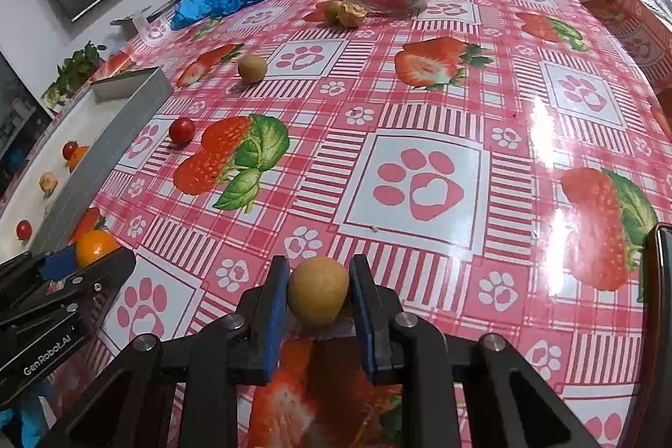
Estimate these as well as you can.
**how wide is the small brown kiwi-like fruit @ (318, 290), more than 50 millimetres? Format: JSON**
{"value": false}

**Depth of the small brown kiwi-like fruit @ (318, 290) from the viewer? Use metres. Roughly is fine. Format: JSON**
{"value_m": 0.10}

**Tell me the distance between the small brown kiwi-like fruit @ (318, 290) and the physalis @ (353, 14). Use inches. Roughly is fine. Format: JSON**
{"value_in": 10}

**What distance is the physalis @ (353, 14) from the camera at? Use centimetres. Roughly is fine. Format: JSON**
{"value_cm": 25}

